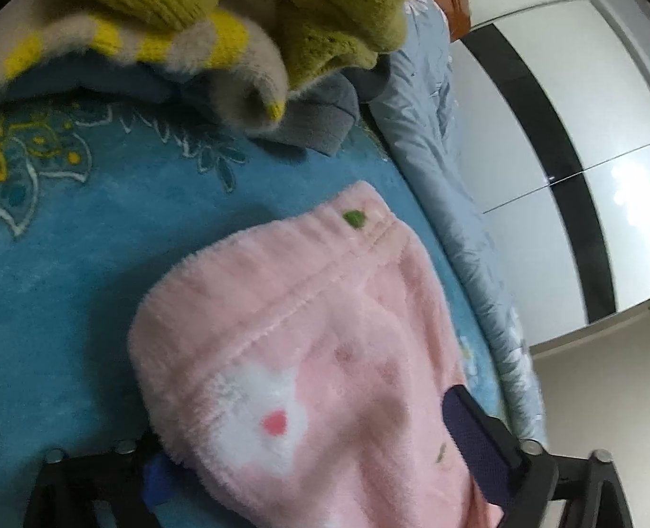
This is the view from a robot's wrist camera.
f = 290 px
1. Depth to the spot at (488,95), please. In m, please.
1.328
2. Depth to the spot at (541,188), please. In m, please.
1.373
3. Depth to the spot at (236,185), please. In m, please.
0.172
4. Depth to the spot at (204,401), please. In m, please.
0.069
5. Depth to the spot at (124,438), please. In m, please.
0.071
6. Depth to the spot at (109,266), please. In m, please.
0.094
